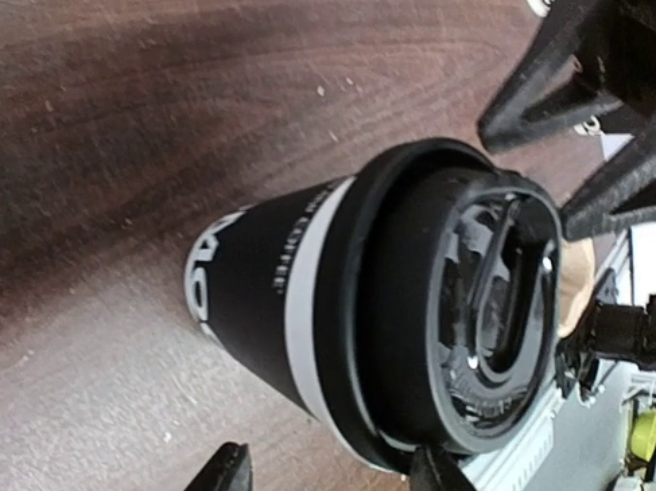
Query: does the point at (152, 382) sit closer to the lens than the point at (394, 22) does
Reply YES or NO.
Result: YES
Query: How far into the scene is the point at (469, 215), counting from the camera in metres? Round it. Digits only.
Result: 0.10
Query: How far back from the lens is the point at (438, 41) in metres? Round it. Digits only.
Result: 0.29
